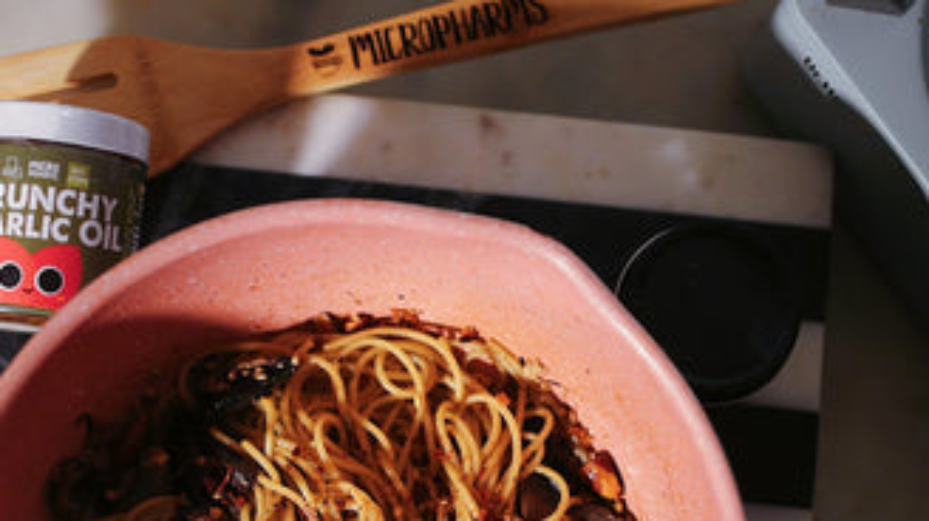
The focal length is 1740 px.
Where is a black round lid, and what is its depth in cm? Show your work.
Location: (715, 304)
Edge pixels: (655, 236), (774, 375)
Size in pixels = sqrt((774 - 655)^2 + (375 - 236)^2) = 183 px
Actual size ≈ 6.1 cm
Distance = focal length * actual size / size in pixels = 1740 * 6.1 / 183 = 58.0 cm
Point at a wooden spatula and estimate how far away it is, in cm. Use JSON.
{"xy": [329, 60], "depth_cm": 59.8}
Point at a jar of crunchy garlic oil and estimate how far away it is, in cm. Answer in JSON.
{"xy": [46, 205], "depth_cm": 55.2}
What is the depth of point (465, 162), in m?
0.60
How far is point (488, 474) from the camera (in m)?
0.58
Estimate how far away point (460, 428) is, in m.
0.58
